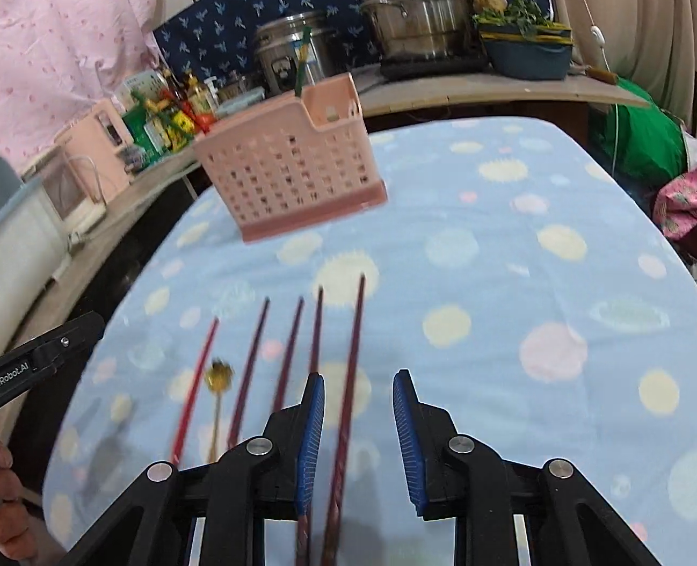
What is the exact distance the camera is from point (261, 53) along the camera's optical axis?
2.526ft

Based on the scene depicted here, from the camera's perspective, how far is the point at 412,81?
27.55 inches

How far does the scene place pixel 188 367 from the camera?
27.9 cm

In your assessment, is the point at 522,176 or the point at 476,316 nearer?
the point at 476,316

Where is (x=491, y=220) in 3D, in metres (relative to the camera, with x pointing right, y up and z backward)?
(0.135, 0.060, -0.293)

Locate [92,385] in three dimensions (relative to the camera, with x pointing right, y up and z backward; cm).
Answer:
(-31.5, -12.0, -30.4)

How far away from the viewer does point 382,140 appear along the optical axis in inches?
20.25

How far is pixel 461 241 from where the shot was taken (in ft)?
0.932

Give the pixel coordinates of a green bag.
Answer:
[645, 139]

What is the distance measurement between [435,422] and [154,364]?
311mm

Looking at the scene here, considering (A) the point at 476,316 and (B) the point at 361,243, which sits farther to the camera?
(B) the point at 361,243

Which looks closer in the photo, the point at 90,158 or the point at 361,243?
the point at 361,243

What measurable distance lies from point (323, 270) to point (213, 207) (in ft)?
1.104

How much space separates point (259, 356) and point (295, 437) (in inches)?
7.55

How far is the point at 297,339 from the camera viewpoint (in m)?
0.263

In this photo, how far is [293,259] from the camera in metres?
0.342

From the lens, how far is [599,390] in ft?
0.508

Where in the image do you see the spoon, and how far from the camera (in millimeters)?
(218,397), 245 millimeters

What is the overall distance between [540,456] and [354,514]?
4.35 inches
